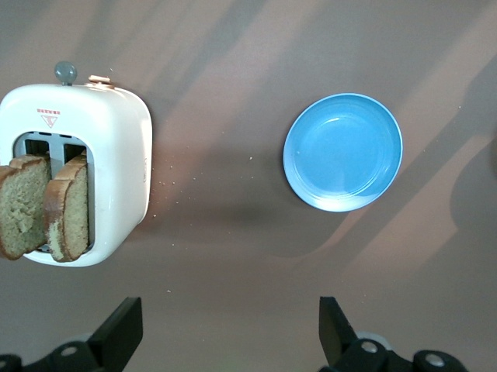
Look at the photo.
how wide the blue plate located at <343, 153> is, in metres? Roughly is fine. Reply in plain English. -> Edge to edge, the blue plate located at <343, 153> spans 0.20 metres.
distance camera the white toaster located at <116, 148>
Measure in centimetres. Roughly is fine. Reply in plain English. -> Measured from the camera, the white toaster located at <116, 148> is 35 centimetres away.
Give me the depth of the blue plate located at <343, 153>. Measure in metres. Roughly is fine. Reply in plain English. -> In camera coordinates, the blue plate located at <343, 153> has a depth of 0.52 metres.
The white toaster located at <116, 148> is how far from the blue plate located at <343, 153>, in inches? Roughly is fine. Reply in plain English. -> Measured in 3D, the distance from the blue plate located at <343, 153> to the white toaster located at <116, 148> is 14 inches.
